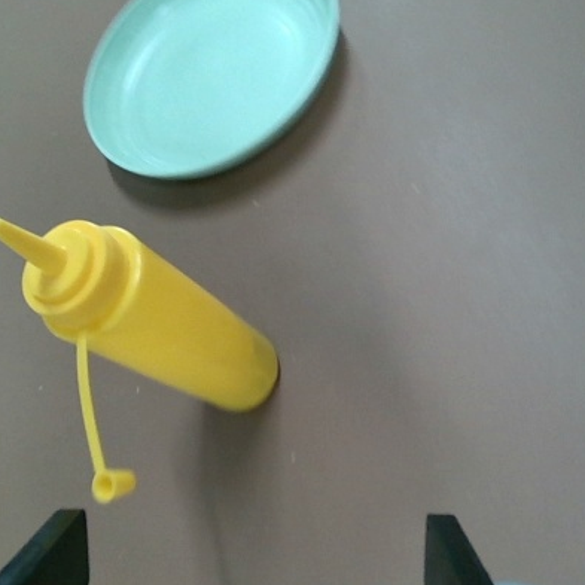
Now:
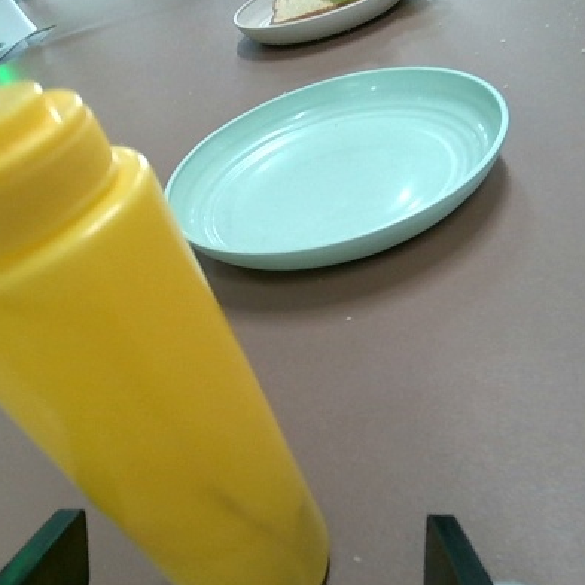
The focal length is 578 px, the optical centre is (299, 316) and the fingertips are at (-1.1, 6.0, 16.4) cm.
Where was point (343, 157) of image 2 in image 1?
[221, 44]
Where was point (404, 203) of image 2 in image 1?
[281, 89]
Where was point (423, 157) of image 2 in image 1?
[281, 35]
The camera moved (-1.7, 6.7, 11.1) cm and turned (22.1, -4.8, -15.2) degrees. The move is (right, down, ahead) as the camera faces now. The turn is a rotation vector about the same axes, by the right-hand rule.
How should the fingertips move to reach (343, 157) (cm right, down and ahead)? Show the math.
Same point in image 1: (221, 44)
Lens distortion: small
With the camera's turn undone = (221, 44) rotated by (-22.1, 4.8, 15.2) degrees = (314, 280)
Parallax in y = 280 - 157 = 123 px
Pixels from centre = 280 - 316 = -36 px
Depth = (focal length * move down - pixels from centre * move ahead) / parallax = (578 * 6.7 - (-36) * 11.1) / 123 = (3872.6 - (-399.6)) / 123 = 4272.2 / 123 = 34.7 cm
Right of the camera = (x - centre x) * depth / focal length = (343 - 299) * 34.7 / 578 = 2.6 cm
Down from the camera = (y - centre y) * depth / focal length = (157 - 316) * 34.7 / 578 = -9.5 cm
From the fingertips = (right, down, depth) - fingertips = (2.6, -9.5, 34.7) - (-1.1, 6.0, 16.4) = (3.7, -15.5, 18.3) cm
Would the fingertips close on that exact spot? no
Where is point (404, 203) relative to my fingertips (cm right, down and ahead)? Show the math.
Same point in image 1: (281, 89)
Lens distortion: small
With the camera's turn undone = (281, 89) rotated by (-22.1, 4.8, 15.2) degrees = (357, 329)
Parallax in y = 329 - 203 = 126 px
Pixels from centre = 329 - 316 = 13 px
Depth = (focal length * move down - pixels from centre * move ahead) / parallax = (578 * 6.7 - 13 * 11.1) / 126 = (3872.6 - 144.3) / 126 = 3728.3 / 126 = 29.6 cm
Right of the camera = (x - centre x) * depth / focal length = (404 - 299) * 29.6 / 578 = 5.4 cm
Down from the camera = (y - centre y) * depth / focal length = (203 - 316) * 29.6 / 578 = -5.8 cm
From the fingertips = (right, down, depth) - fingertips = (5.4, -5.8, 29.6) - (-1.1, 6.0, 16.4) = (6.5, -11.8, 13.2) cm
Would the fingertips close on that exact spot? no
